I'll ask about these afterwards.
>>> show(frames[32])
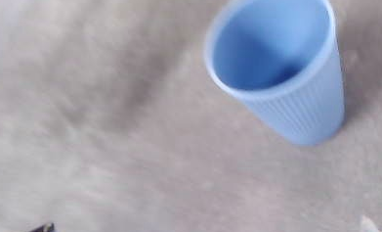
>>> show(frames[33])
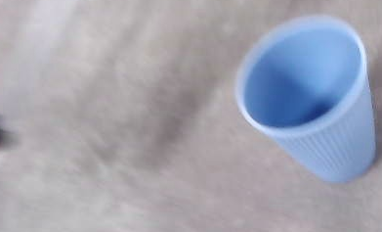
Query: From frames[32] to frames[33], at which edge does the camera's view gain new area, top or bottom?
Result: top
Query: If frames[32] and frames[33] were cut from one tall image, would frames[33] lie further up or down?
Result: up
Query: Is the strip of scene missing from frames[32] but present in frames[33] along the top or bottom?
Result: top
